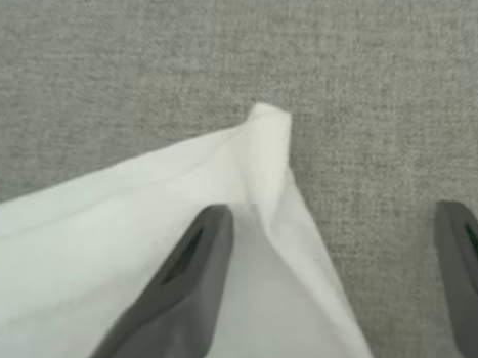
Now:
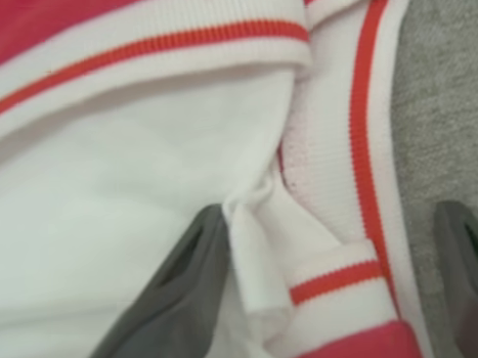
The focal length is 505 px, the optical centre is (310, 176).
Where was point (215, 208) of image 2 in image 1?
moved
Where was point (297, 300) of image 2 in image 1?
moved
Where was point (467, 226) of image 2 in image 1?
on the gripper
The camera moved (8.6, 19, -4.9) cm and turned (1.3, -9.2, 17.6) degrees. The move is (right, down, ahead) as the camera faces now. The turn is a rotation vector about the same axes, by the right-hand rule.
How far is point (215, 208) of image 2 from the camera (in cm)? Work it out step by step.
In image 1: it moved, so can't triangulate
Depth: about 9.7 cm
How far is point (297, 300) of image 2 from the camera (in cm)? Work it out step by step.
In image 1: it moved, so can't triangulate
Depth: about 9.4 cm
